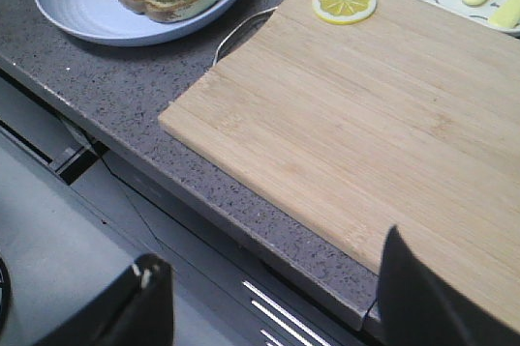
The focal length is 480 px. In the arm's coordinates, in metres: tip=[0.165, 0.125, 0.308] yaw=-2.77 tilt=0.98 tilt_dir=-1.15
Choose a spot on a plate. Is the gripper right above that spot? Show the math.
Plate: pixel (85, 11)
Where the gripper would land: below the picture
Offset right in the picture ≈ -0.196 m
Offset up in the picture ≈ 0.362 m
Picture right, in the arm's axes = (cos(yaw), sin(yaw)) = (cos(-2.77), sin(-2.77)) = (-0.932, -0.363)
Picture up, in the arm's axes = (-sin(yaw), cos(yaw)) = (0.363, -0.932)
Move = offset right * picture right + offset up * picture up = -0.196 * (-0.932, -0.363) + 0.362 * (0.363, -0.932) = (0.314, -0.266) m
Target = tip + move = (0.165, 0.125) + (0.314, -0.266) = (0.479, -0.141) m
Distance to move = sqrt(0.314^2 + (-0.266)^2) = 0.412 m
Lined up (within 0.02 m)? 0.412 >= 0.02, so no
